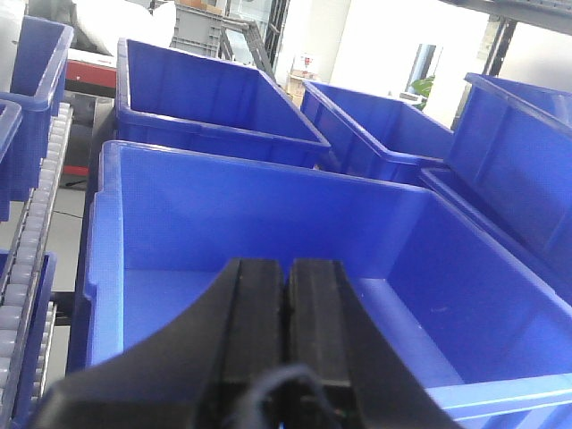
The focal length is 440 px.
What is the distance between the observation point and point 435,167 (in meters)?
0.796

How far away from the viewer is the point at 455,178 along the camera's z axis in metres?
0.803

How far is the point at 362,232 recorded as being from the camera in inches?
25.78

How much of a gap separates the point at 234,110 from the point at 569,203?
732 millimetres

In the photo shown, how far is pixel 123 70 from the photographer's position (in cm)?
80.3

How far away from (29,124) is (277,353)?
513 millimetres

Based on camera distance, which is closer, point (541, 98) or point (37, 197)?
point (37, 197)

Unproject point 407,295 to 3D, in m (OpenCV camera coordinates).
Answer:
(0.197, 0.150, 0.663)

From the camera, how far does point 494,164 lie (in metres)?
0.736

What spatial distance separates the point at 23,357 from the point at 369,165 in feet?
1.854

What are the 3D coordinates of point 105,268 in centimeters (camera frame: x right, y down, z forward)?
(-11.7, 5.1, 30.7)

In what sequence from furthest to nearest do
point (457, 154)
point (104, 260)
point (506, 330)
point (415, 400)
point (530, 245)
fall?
point (457, 154) > point (530, 245) > point (506, 330) > point (104, 260) > point (415, 400)

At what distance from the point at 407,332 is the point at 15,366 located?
18.66 inches

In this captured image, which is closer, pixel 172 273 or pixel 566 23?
pixel 172 273

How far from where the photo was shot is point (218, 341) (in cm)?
8.0

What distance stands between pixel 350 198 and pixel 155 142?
0.942ft

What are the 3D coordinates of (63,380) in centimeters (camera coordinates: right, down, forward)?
(-3.0, 2.6, 6.3)

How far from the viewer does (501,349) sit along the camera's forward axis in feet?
1.689

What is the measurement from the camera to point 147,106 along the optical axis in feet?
3.362

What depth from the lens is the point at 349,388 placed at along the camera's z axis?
0.230 feet

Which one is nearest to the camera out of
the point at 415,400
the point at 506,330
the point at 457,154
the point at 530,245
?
the point at 415,400

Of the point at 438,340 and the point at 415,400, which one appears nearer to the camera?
the point at 415,400

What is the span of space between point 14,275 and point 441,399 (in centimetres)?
48.2
